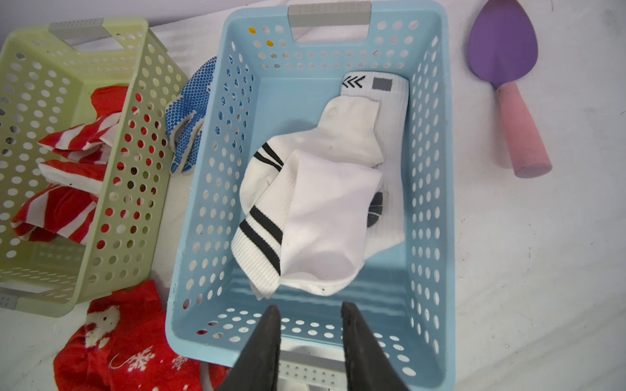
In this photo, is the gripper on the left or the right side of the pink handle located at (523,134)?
left
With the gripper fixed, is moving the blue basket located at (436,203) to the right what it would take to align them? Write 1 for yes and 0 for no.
0
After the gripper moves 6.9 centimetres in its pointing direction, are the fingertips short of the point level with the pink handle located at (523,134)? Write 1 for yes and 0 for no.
1
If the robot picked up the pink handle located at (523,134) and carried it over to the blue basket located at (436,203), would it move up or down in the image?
down
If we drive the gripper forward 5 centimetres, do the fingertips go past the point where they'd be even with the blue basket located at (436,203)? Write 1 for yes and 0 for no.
0
